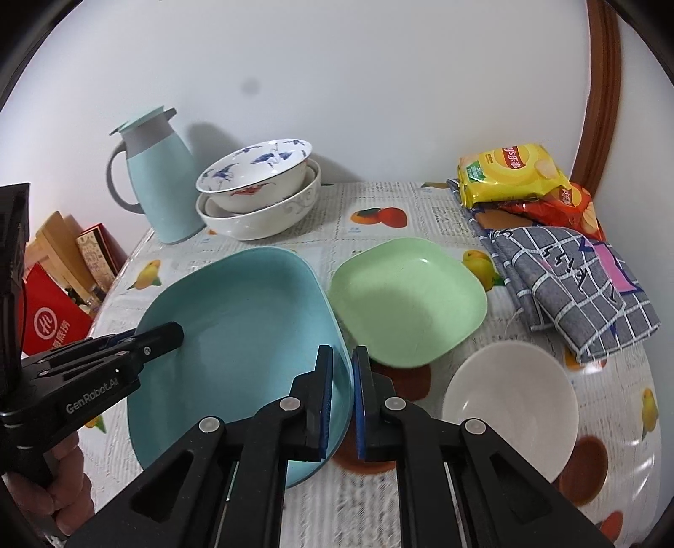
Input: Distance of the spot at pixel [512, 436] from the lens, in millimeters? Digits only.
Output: 165
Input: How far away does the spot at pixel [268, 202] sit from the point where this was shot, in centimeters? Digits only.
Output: 32.0
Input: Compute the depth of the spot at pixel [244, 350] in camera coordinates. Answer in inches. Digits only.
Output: 5.5
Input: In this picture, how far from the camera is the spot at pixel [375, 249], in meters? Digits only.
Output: 0.290
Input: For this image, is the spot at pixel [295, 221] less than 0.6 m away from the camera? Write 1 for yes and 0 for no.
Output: 1
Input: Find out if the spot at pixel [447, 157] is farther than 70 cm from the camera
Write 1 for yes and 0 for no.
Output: 0
